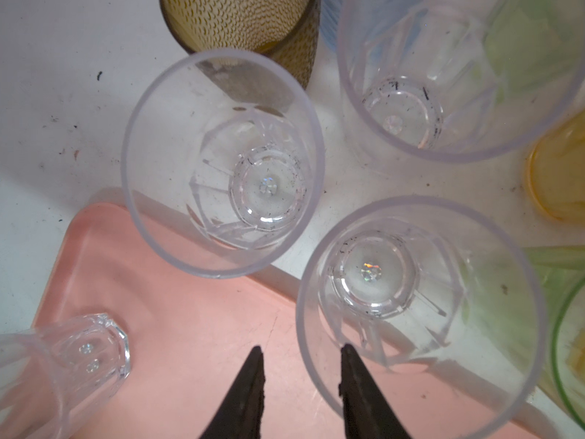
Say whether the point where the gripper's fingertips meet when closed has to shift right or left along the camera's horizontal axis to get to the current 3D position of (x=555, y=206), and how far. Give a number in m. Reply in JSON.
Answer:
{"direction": "right", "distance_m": 0.154}

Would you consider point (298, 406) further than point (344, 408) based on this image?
Yes

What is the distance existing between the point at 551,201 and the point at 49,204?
14.55 inches

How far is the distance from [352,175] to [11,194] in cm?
29.4

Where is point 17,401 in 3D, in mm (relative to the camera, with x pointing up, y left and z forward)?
(-88, 142, 131)

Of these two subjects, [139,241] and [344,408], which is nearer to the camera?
[344,408]

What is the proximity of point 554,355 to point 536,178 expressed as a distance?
4.18 inches

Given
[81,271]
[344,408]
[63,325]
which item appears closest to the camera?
[344,408]

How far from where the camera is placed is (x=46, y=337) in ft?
0.53

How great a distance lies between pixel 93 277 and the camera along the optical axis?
206 mm

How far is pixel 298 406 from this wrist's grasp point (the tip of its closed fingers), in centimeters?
11.5

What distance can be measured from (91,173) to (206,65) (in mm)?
173

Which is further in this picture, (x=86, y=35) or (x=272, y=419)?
(x=86, y=35)

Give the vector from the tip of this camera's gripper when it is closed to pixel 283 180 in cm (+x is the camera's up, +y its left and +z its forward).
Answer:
(7.7, 0.8, 8.9)

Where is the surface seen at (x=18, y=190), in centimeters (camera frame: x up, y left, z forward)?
(2.4, 24.0, 22.1)

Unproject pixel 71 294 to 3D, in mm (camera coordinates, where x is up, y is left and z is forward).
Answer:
(-58, 184, 209)

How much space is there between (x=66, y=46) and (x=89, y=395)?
0.849 feet

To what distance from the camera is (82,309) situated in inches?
8.18

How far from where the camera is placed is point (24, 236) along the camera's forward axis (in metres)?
0.22

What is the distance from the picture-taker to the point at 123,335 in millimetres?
201

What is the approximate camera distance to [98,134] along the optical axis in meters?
0.21

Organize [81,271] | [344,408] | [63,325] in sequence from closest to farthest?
[344,408], [63,325], [81,271]

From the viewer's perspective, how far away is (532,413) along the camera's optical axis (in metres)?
0.16

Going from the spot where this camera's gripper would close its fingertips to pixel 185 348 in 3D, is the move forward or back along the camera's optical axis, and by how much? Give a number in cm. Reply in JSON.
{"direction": "forward", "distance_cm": 9.9}

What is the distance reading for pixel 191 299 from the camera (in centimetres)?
19.2

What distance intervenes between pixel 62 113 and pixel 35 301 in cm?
15.4

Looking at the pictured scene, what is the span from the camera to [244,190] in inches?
7.40
